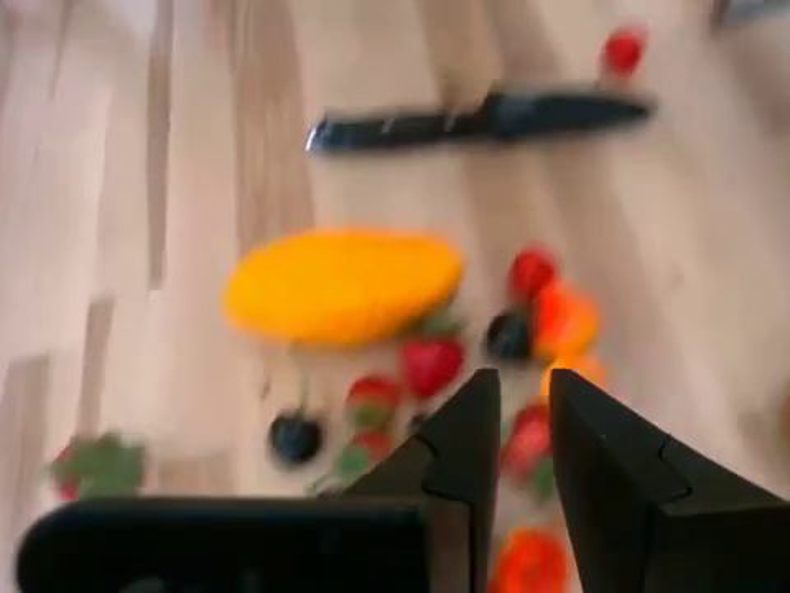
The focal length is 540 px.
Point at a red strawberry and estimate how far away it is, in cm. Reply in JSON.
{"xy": [432, 356], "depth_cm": 24.2}
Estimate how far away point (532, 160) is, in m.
0.313
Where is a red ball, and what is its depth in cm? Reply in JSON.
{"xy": [626, 43], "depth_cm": 32.0}
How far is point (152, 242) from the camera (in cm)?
31.3
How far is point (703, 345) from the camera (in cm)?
26.2
